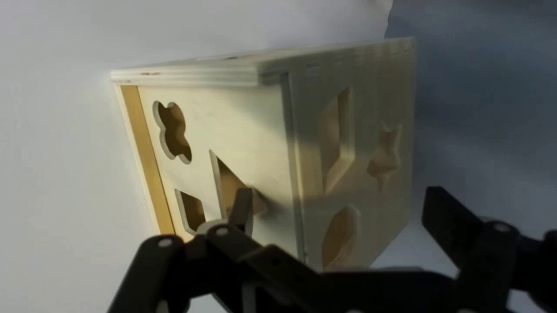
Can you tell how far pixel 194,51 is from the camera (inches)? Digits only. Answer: 9.4
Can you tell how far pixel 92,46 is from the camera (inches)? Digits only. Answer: 7.5
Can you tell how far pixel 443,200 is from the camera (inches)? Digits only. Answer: 5.6
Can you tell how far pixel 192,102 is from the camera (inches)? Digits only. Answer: 6.5
